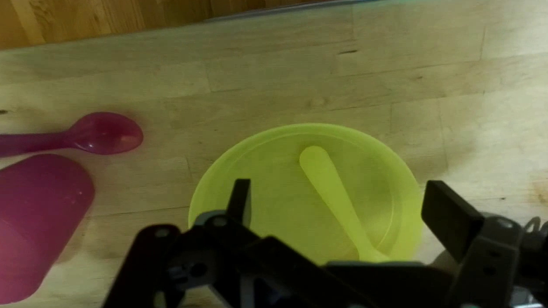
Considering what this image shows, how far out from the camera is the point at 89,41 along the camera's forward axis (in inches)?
8.38

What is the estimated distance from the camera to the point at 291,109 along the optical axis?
23.1 cm

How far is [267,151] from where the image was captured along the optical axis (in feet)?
0.81

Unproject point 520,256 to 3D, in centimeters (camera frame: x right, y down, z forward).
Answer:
(7.5, 3.1, 9.8)

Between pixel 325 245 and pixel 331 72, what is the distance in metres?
0.15

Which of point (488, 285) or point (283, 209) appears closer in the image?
point (488, 285)

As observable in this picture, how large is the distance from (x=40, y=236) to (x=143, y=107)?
0.10 metres

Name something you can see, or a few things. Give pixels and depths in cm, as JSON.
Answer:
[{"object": "plate", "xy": [277, 186], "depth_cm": 25.9}]

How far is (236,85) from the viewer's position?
0.22 meters

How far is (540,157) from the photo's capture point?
0.25m

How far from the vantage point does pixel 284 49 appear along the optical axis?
0.21 meters

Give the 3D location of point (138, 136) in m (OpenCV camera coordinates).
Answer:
(-0.095, -0.013, 0.226)

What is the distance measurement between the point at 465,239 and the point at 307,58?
14.3 cm

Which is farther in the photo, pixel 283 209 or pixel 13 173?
pixel 283 209

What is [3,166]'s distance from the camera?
0.25 meters

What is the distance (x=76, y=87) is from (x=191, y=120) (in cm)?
8.1

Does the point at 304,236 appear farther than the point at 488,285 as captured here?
Yes

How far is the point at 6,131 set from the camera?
239mm
